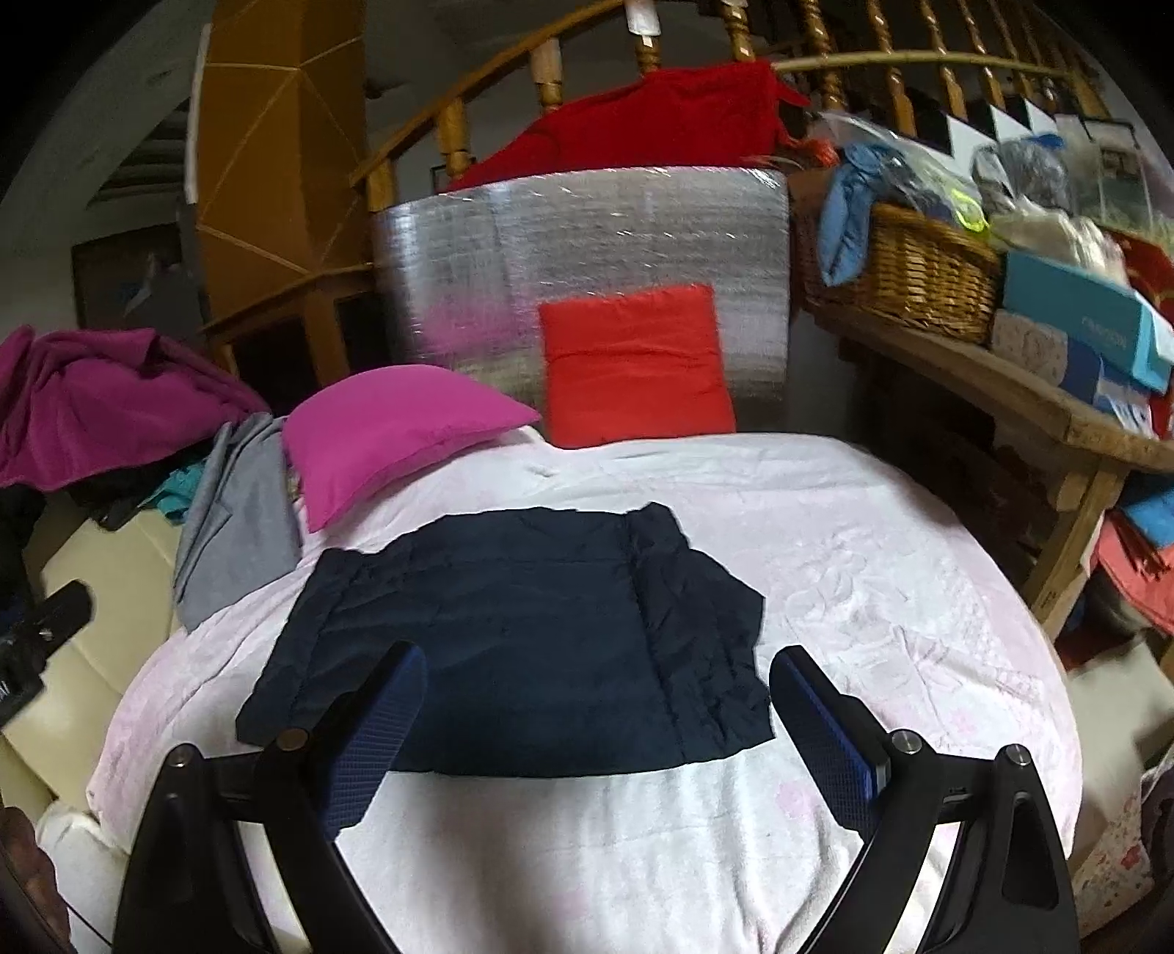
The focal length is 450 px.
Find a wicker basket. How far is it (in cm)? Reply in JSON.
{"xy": [924, 271], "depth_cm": 51.6}
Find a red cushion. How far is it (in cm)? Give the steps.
Location: (635, 367)
Endpoints: (545, 374), (722, 358)
Size in the image = √((722 − 545)² + (374 − 358)²) = 178 px
Actual size ≈ 39.1 cm
Distance from the camera = focal length × actual size ÷ size in the image = 450 × 39.1 ÷ 178 = 98.8 cm
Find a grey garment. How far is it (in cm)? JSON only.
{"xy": [235, 514], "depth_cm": 59.5}
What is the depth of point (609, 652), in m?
0.364
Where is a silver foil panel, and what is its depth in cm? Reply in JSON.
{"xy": [587, 235], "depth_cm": 89.8}
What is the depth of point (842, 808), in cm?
6.5
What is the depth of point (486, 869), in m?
0.251
